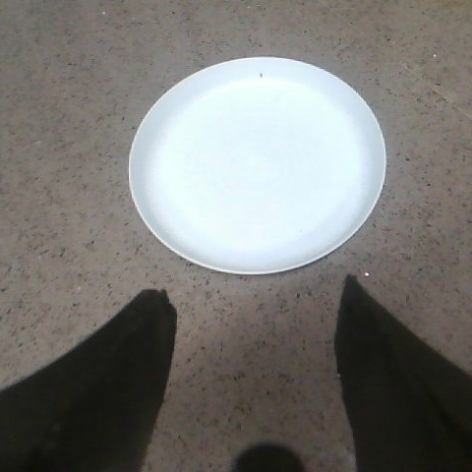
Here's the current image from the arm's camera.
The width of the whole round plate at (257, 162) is 18.2 cm.
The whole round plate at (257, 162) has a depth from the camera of 36.0 cm.
